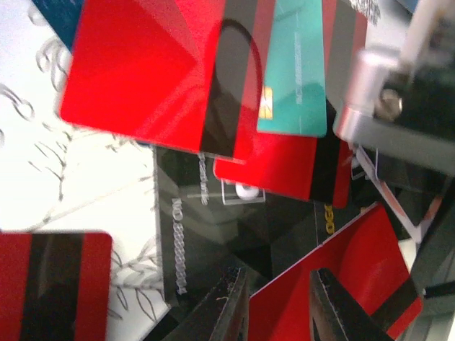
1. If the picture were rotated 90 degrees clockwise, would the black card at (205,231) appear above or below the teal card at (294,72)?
above
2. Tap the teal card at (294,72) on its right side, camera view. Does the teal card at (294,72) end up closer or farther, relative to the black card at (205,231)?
closer
